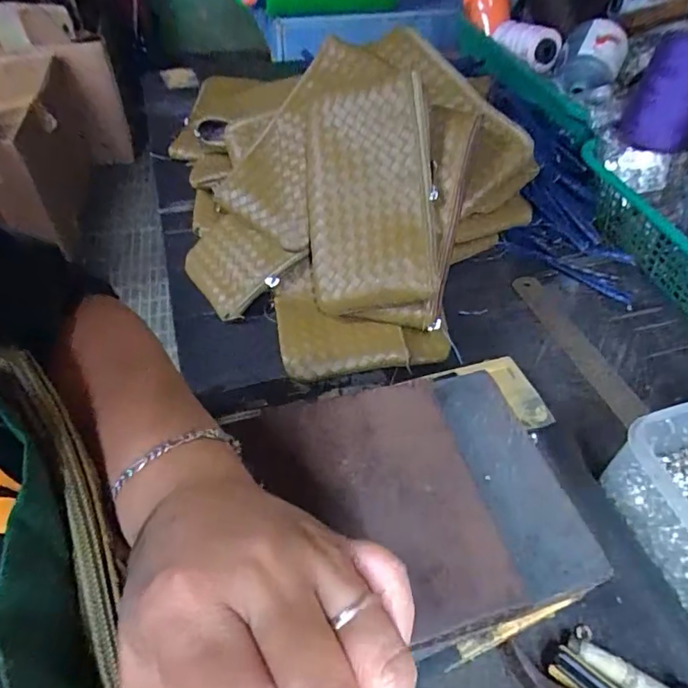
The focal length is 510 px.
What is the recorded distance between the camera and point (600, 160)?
59.1 centimetres

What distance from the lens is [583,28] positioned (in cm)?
66.8

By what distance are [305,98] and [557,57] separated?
0.40 metres

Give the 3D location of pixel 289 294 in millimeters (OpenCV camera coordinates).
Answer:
(-54, -49, 501)

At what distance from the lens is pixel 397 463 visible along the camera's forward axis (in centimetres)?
28.3

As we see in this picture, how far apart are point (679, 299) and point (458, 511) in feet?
1.38

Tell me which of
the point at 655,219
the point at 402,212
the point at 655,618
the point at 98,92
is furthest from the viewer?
the point at 98,92

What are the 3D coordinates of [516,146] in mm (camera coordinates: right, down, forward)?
(163, -187, 482)

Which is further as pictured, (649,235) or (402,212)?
(649,235)

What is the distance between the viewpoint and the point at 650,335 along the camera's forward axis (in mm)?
503

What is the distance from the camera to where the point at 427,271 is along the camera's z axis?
0.42 meters

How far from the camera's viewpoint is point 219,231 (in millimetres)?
538

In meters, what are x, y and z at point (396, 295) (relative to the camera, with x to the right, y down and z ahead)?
(0.044, -0.041, 0.430)

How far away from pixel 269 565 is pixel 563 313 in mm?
474

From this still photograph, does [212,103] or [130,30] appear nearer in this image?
[212,103]

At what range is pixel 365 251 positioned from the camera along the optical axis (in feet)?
1.44

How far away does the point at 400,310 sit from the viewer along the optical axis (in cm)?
44.9

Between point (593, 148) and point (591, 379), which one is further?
point (593, 148)

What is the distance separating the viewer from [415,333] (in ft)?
1.51

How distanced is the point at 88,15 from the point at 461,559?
2.52 metres

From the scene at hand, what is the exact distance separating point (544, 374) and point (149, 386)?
35.8 cm

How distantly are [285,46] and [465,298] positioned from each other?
32.67 inches

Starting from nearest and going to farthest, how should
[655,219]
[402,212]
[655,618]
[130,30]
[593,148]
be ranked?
[655,618]
[402,212]
[655,219]
[593,148]
[130,30]
